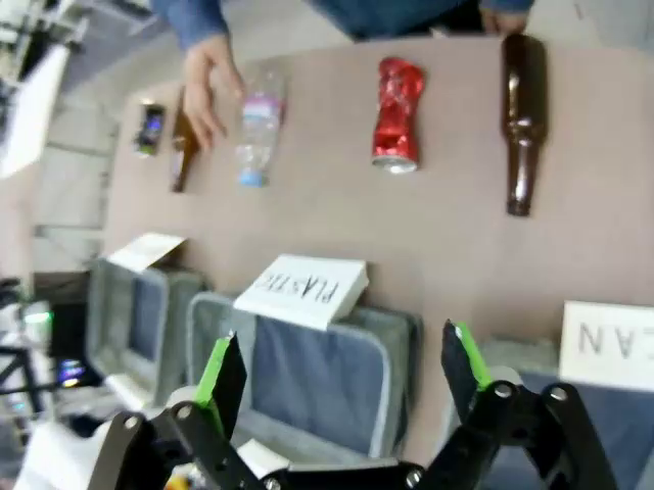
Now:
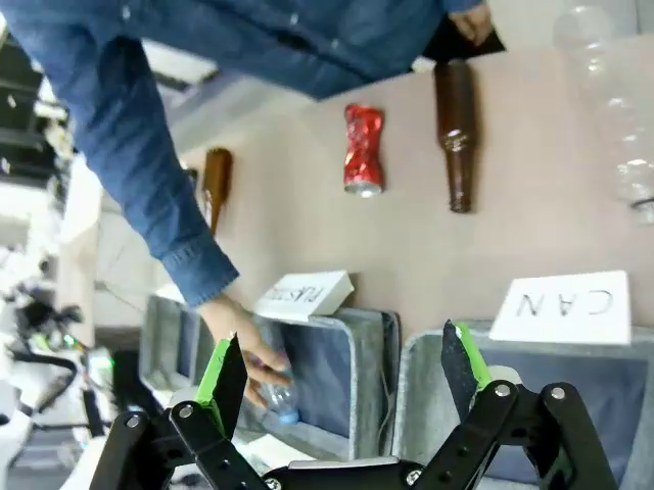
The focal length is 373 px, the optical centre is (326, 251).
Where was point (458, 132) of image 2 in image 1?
[529, 122]
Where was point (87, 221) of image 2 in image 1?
[28, 157]
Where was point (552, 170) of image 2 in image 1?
[617, 188]
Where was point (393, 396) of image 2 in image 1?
[411, 411]
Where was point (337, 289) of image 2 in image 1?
[355, 287]
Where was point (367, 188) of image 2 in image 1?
[398, 164]
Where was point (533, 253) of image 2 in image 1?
[587, 273]
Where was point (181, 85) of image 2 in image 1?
[139, 11]
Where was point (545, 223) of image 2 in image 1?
[603, 243]
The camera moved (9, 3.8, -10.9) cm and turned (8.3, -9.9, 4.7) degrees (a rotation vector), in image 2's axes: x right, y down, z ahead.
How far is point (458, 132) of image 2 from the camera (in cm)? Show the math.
Same point in image 1: (529, 122)
Lens distortion: too large to triangulate
Depth by eye ≈ 39.5 cm
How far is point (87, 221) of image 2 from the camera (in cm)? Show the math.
Same point in image 1: (28, 157)
Lens distortion: too large to triangulate
Depth by eye ≈ 167.3 cm
